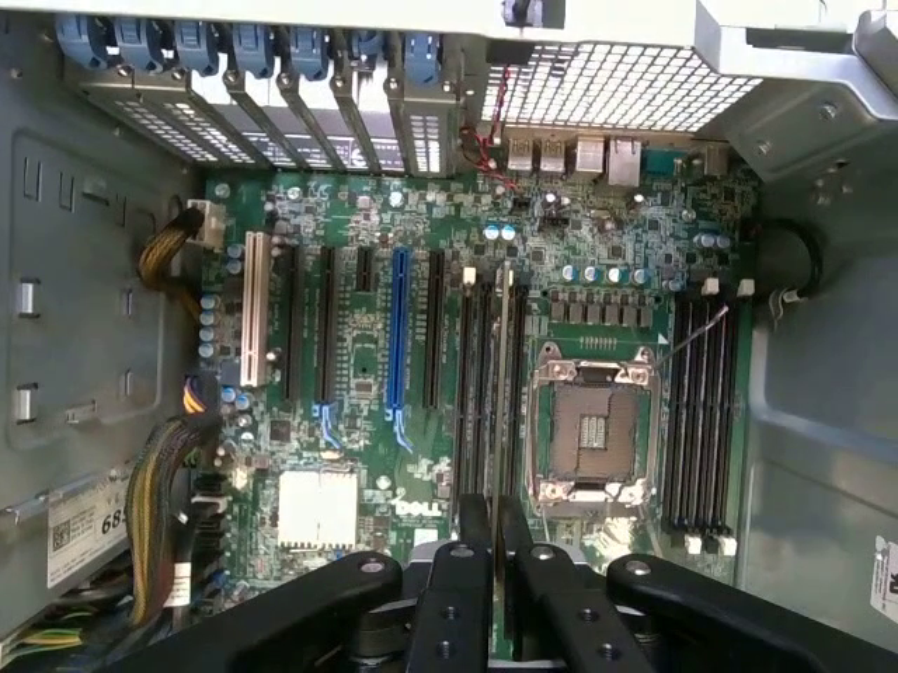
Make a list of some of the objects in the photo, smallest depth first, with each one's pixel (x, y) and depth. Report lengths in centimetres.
blue plastic latch: [82, 38], 19.1 cm
blue plastic latch: [253, 44], 19.2 cm
blue plastic latch: [306, 45], 19.2 cm
blue plastic latch: [138, 39], 19.2 cm
blue plastic latch: [195, 41], 19.3 cm
blue plastic latch: [421, 56], 19.5 cm
white heat sink: [658, 89], 23.1 cm
black cable bundle: [152, 522], 24.1 cm
white expansion slot: [258, 246], 30.3 cm
black memory slot: [292, 260], 31.1 cm
black memory slot: [329, 276], 31.2 cm
blue expansion slot: [401, 257], 31.5 cm
black memory slot: [435, 297], 31.6 cm
green motherboard: [406, 317], 31.8 cm
black memory slot: [730, 330], 31.9 cm
black memory slot: [714, 337], 32.0 cm
black memory slot: [480, 412], 32.0 cm
black memory slot: [514, 452], 32.1 cm
black memory slot: [460, 456], 32.1 cm
black memory slot: [672, 481], 32.2 cm

